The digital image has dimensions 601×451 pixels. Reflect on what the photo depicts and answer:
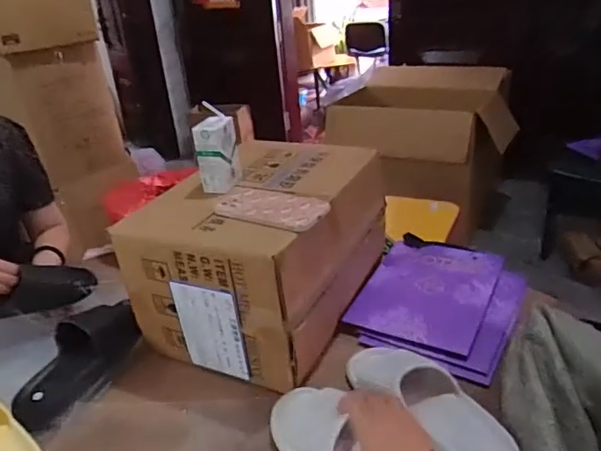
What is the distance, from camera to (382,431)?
0.50 m

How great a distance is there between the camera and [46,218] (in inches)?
46.01

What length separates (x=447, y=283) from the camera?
870 mm

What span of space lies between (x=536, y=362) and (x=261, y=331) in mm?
357

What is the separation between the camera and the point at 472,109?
177.8 cm

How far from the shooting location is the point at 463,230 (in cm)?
184.9

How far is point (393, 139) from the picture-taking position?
1.93m

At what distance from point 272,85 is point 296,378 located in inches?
87.15

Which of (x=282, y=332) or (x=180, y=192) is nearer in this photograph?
(x=282, y=332)

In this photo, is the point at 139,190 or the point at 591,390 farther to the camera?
the point at 139,190

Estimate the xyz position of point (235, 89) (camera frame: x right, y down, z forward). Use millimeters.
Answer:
(-353, -742, 2810)

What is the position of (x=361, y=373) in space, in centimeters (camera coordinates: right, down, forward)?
(8.5, 20.3, 71.1)

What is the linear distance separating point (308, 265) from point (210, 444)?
26.6 centimetres

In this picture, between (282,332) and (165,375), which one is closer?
(282,332)

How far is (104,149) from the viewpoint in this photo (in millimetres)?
1884

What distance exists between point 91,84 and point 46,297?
37.30 inches

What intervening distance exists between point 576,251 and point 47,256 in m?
1.49

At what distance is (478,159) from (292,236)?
4.057ft

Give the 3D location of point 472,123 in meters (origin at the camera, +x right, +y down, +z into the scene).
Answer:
(0.567, -0.337, 1.706)

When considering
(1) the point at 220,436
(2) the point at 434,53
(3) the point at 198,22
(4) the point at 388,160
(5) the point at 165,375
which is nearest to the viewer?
(1) the point at 220,436

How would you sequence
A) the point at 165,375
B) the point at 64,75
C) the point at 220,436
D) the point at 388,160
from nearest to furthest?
the point at 220,436
the point at 165,375
the point at 64,75
the point at 388,160

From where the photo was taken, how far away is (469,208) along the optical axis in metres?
1.82

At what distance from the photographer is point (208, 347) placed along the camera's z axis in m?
0.76
